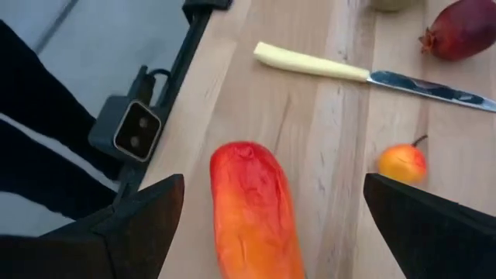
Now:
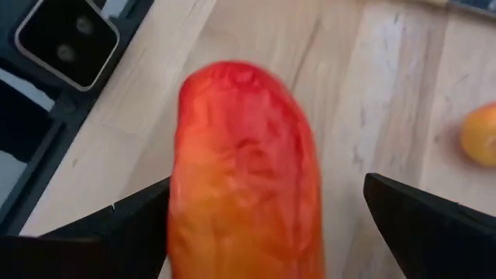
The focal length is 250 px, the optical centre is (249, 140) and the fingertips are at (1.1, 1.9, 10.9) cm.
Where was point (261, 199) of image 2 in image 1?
[261, 218]
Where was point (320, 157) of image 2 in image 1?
[297, 189]
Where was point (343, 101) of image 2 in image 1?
[309, 151]
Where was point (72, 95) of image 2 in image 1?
[132, 164]
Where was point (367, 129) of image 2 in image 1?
[326, 167]
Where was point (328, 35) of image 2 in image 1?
[296, 107]
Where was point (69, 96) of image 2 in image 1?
[130, 165]
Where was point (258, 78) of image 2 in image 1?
[253, 152]
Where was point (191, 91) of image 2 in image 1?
[217, 164]
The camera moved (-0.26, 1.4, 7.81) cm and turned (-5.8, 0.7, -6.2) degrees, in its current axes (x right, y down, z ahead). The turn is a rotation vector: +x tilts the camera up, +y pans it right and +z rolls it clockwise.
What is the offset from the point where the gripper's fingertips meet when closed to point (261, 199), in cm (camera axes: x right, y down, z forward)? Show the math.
Match in image 1: (261, 218)
Lens distortion: small
Corrected for the turn = (261, 218) rotated by (5.8, -0.7, 6.2) degrees = (251, 192)
Parallax in x = 251 - 261 = -10 px
Pixels from centre = 251 - 249 = 2 px
Depth = (focal length * move right - pixels from centre * move ahead) / parallax = (250 * (-0.26) - 2 * 7.81) / (-10) = (-65 - 15.62) / (-10) = -80.62 / (-10) = 8.1 cm
Right of the camera = (x - centre x) * depth / focal length = (261 - 249) * 8.1 / 250 = 0.4 cm
Down from the camera = (y - centre y) * depth / focal length = (199 - 140) * 8.1 / 250 = 1.9 cm
Offset = (right, down, depth) - fingertips = (0.4, 1.9, 8.1) - (1.1, 1.9, 10.9) = (-0.7, 0.0, -2.8) cm
If I closed now, would that point be between the fingertips? maybe
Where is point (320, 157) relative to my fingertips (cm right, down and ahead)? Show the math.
Match in image 1: (297, 189)
Lens distortion: small
Corrected for the turn = (297, 189) rotated by (5.8, -0.7, 6.2) degrees = (289, 168)
Parallax in x = 289 - 320 = -31 px
Pixels from centre = 289 - 249 = 40 px
Depth = (focal length * move right - pixels from centre * move ahead) / parallax = (250 * (-0.26) - 40 * 7.81) / (-31) = (-65 - 312.4) / (-31) = -377.4 / (-31) = 12.2 cm
Right of the camera = (x - centre x) * depth / focal length = (320 - 249) * 12.2 / 250 = 3.5 cm
Down from the camera = (y - centre y) * depth / focal length = (157 - 140) * 12.2 / 250 = 0.8 cm
Offset = (right, down, depth) - fingertips = (3.5, 0.8, 12.2) - (1.1, 1.9, 10.9) = (2.4, -1.1, 1.3) cm
If I closed now, would that point be between the fingertips? no
